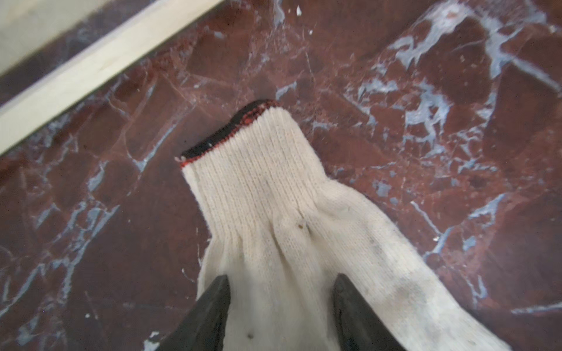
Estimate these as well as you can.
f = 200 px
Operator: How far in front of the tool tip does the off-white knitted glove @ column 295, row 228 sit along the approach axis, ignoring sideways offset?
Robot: About 1.1 centimetres along the axis.
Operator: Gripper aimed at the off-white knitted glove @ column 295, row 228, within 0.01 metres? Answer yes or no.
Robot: no
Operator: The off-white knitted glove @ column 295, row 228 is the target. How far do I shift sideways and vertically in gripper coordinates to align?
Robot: Move the gripper 0.7 centimetres to the right and 2.3 centimetres up.
